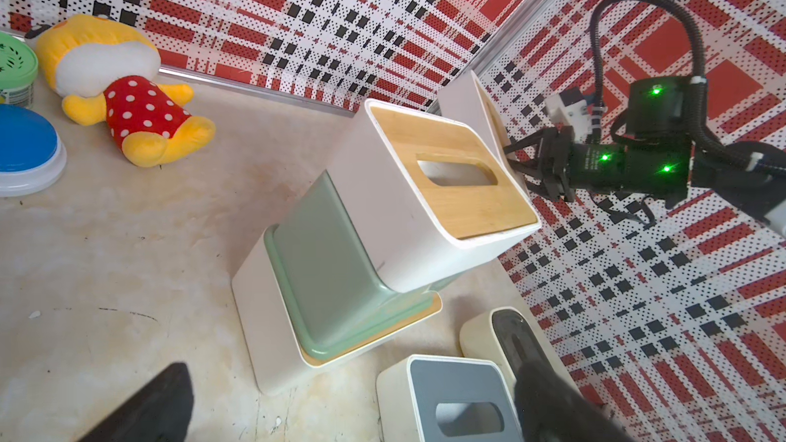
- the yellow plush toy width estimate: 11.9 cm
